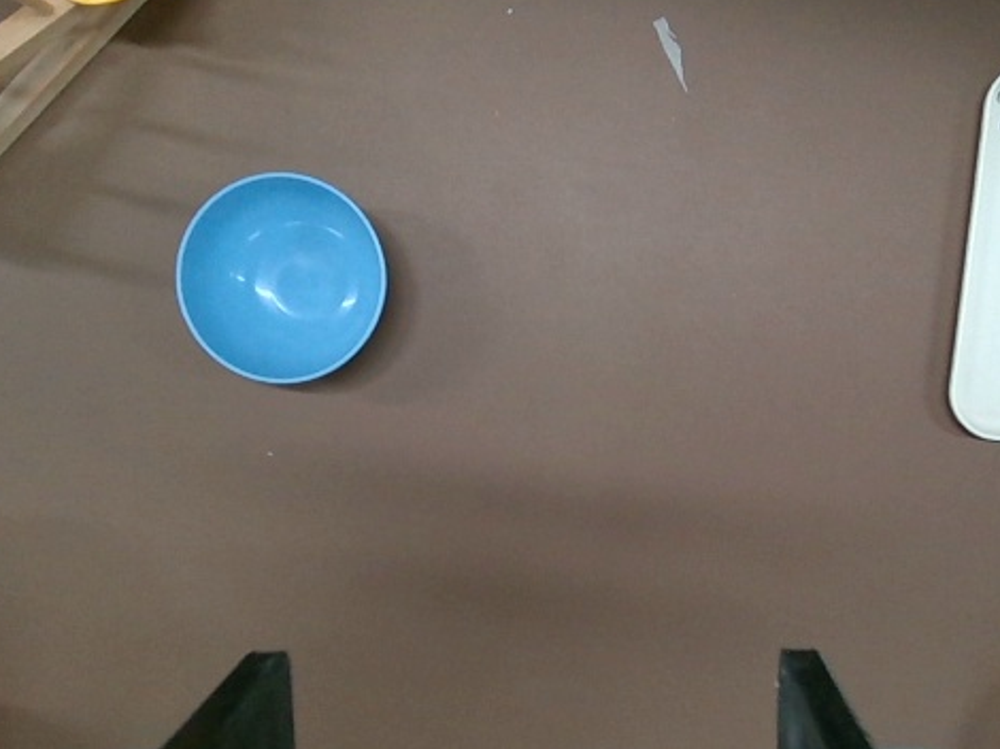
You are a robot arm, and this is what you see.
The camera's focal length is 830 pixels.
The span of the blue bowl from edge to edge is one hundred thirty-one millimetres.
